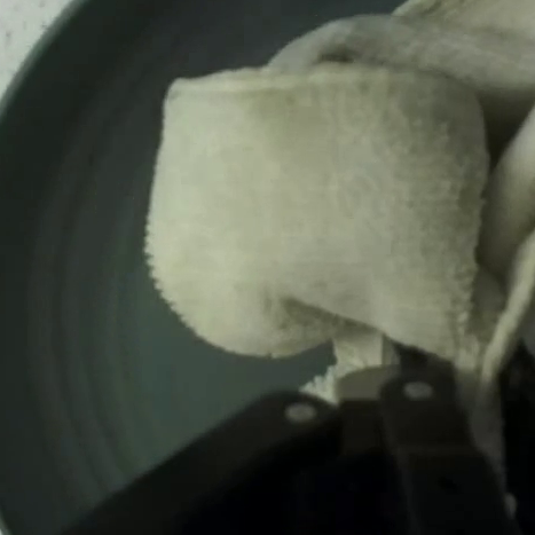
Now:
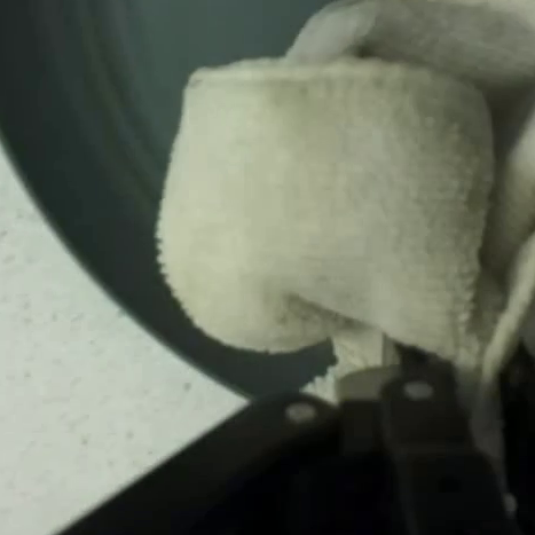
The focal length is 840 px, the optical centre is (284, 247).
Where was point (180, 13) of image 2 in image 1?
[171, 376]
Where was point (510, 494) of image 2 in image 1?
on the gripper
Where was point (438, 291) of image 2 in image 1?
moved
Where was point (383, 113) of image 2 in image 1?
moved
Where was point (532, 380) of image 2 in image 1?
on the gripper
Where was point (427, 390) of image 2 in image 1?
on the gripper
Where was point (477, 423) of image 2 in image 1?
on the gripper
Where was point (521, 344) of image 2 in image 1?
on the gripper
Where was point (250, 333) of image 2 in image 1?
moved
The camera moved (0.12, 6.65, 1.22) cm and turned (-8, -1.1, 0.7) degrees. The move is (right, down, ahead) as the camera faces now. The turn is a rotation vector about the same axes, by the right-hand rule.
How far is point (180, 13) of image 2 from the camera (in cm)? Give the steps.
Match in image 1: (171, 376)
Lens distortion: small
With the camera's turn undone = (171, 376) rotated by (8, 1.1, -0.7) degrees = (189, 259)
Parallax in y = 259 - 13 = 246 px
Pixels from centre = 259 - 247 = 12 px
Depth = (focal length · move down - pixels from centre · move ahead) / parallax = (840 · 6.65 - 12 · 1.22) / 246 = (5586 - 14.64) / 246 = 5571.36 / 246 = 22.6 cm
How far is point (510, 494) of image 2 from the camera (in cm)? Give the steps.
Match in image 1: it moves with the camera, so can't triangulate
Depth ≈ 13.5 cm
